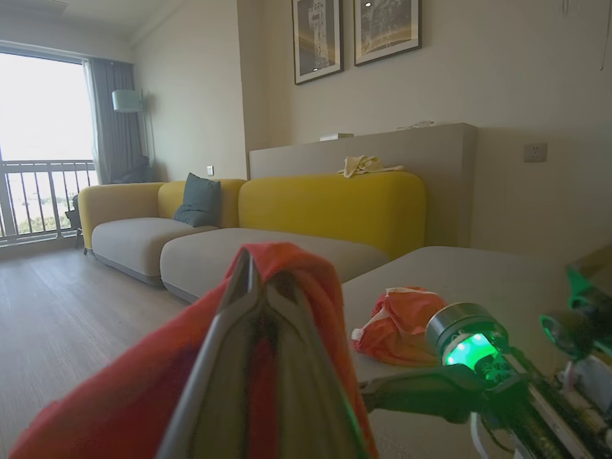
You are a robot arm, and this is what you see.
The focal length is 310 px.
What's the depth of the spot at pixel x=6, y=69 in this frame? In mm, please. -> 2260mm
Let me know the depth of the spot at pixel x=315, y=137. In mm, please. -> 2065mm
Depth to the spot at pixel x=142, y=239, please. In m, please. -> 1.640m
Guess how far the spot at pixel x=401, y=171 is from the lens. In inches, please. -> 57.4in
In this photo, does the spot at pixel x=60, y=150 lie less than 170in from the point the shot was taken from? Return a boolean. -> true
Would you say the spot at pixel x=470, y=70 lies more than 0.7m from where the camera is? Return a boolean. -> true
